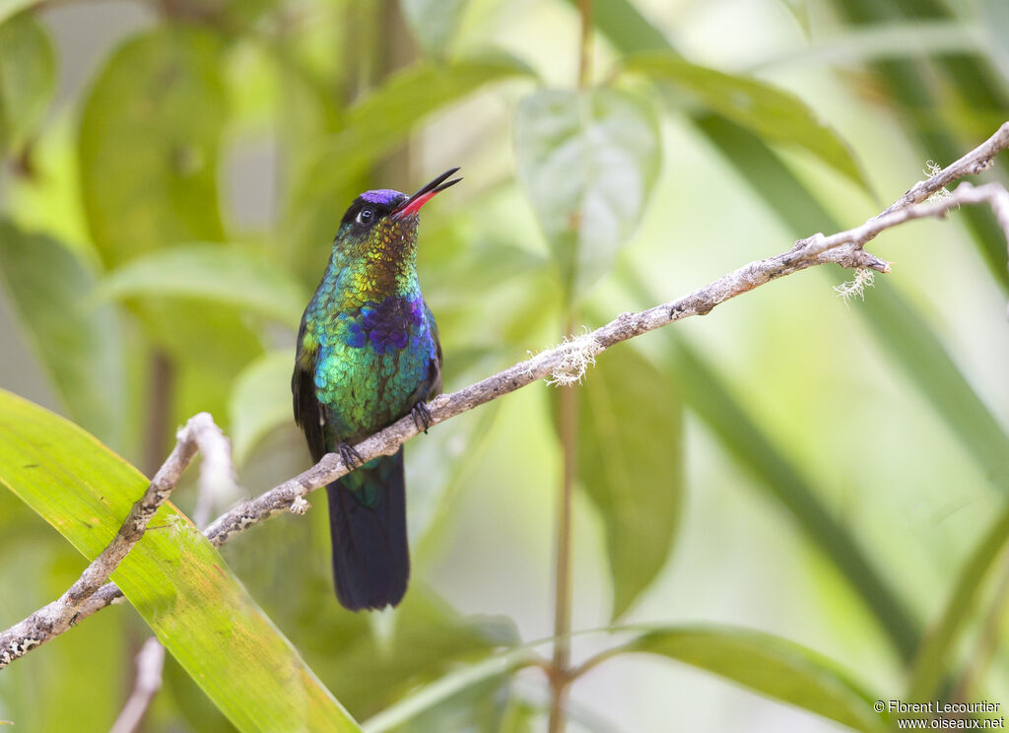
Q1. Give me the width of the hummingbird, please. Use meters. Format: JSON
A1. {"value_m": 0.036}

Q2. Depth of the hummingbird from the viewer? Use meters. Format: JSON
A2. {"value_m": 0.354}

